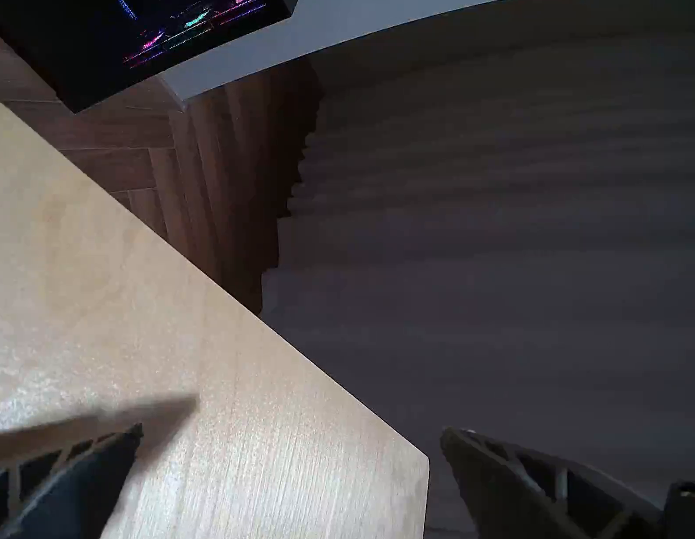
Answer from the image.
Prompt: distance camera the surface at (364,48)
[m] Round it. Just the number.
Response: 1.94

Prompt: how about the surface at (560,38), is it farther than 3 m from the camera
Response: no

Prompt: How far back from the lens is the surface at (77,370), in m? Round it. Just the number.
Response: 0.12

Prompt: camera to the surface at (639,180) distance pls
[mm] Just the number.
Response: 1251

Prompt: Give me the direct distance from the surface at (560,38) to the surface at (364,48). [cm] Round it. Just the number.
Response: 81

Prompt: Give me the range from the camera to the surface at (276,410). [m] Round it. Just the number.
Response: 0.22

